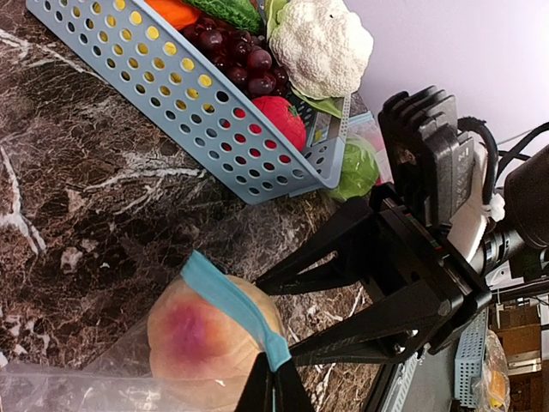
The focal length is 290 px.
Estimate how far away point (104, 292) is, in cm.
15.5
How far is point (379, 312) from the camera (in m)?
0.122
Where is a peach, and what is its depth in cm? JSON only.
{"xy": [202, 352], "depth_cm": 11.3}
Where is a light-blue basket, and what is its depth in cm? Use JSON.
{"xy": [151, 64], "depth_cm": 16.1}
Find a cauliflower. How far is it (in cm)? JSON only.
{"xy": [321, 42], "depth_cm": 22.7}
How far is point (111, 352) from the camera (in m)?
0.146
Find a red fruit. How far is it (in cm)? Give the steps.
Location: (279, 111)
Edge pixels: (265, 96), (305, 139)
Size in the image = √((305 - 265)² + (139 - 96)²) = 59 px
Real size ≈ 4.6 cm
Distance = focal length · real size / size in the image = 290 · 4.6 / 59 = 22.6 cm
